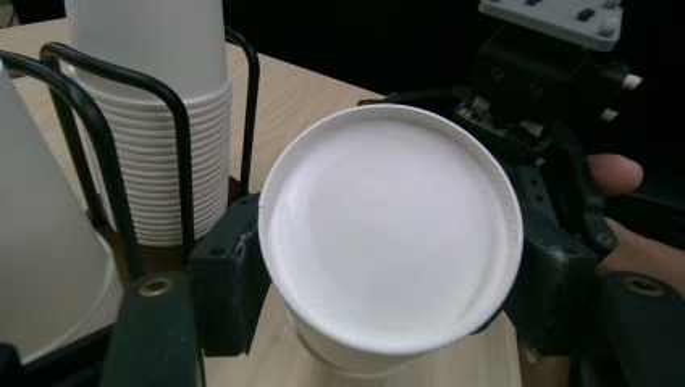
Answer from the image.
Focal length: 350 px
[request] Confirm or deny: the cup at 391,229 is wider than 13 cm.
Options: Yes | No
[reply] No
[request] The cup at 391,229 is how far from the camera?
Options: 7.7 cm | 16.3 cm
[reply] 7.7 cm
